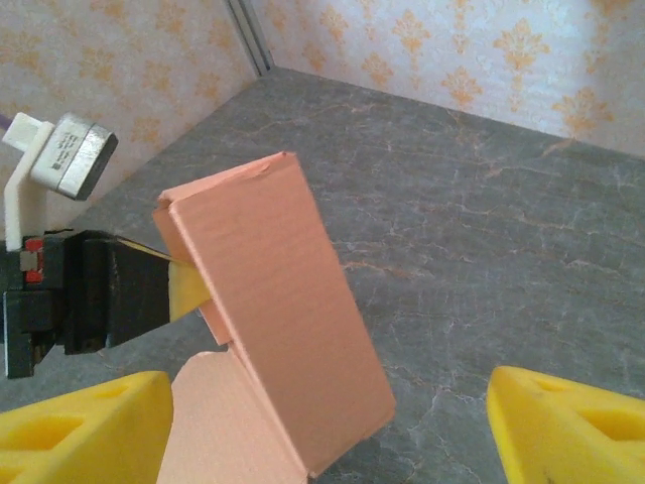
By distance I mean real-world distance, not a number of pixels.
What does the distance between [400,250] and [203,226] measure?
0.320 metres

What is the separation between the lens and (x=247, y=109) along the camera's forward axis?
697mm

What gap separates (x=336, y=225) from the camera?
18.22 inches

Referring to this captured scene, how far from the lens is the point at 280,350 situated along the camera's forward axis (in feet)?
0.418

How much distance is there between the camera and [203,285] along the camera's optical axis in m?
0.245

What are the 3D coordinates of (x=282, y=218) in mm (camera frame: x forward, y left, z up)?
(127, 14, 7)

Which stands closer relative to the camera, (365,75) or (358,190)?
(358,190)

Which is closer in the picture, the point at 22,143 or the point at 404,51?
the point at 22,143

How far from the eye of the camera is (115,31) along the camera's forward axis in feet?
1.957

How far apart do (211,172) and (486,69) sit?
0.404 meters

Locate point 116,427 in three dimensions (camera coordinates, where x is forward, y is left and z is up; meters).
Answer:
(0.071, 0.038, -0.034)

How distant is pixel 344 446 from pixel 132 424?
86 mm

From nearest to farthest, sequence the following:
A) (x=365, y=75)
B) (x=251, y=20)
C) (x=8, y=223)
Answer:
(x=8, y=223) → (x=365, y=75) → (x=251, y=20)

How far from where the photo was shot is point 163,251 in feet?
1.710

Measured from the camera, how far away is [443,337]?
1.129 feet

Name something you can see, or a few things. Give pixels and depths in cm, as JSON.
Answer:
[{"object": "box", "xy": [293, 323], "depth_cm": 12.9}]

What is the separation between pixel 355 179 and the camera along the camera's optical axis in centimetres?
50.1

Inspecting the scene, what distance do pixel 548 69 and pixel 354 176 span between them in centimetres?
24.1
